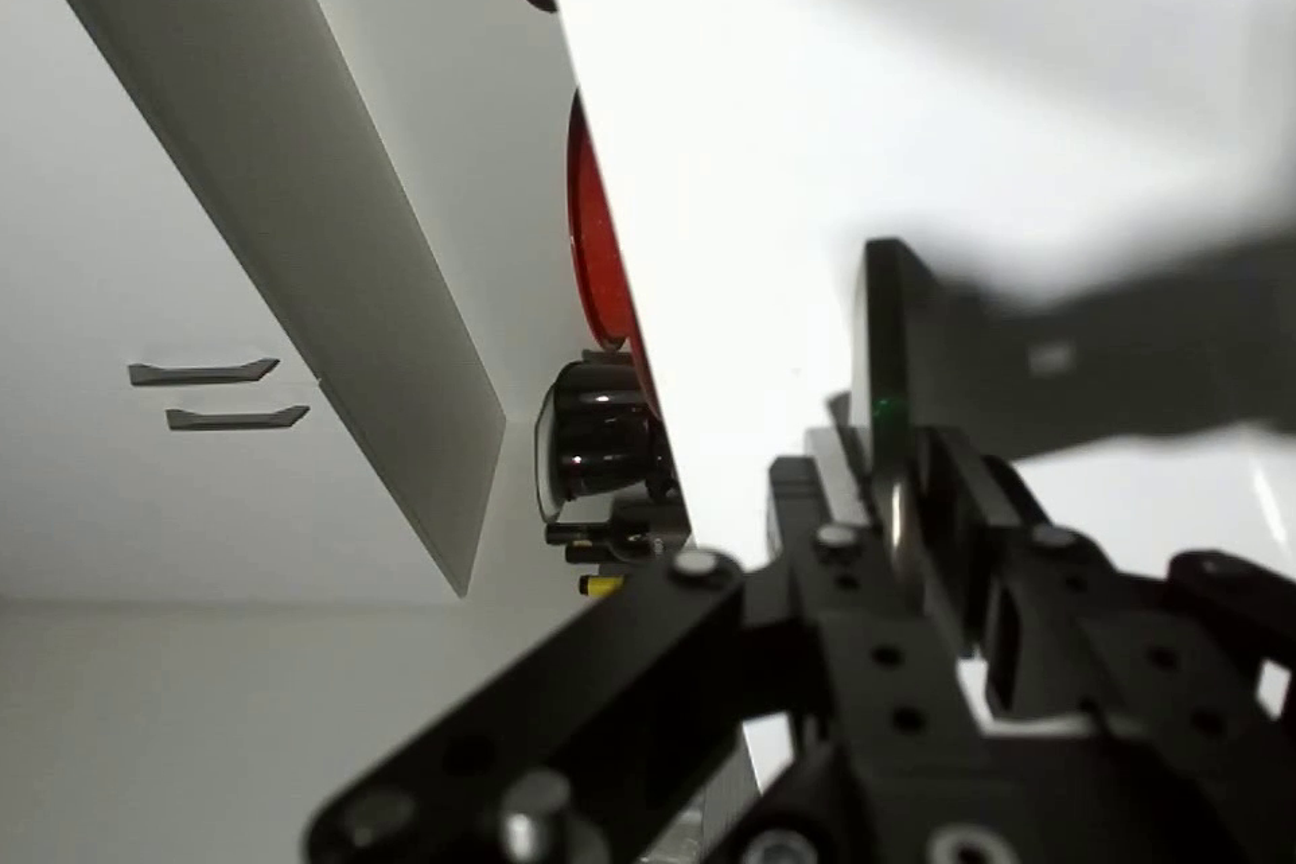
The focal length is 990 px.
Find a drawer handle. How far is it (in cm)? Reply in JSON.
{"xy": [146, 374], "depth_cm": 104.1}
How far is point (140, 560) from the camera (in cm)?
140.7
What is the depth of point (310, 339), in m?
1.024
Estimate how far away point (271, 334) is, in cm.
98.7
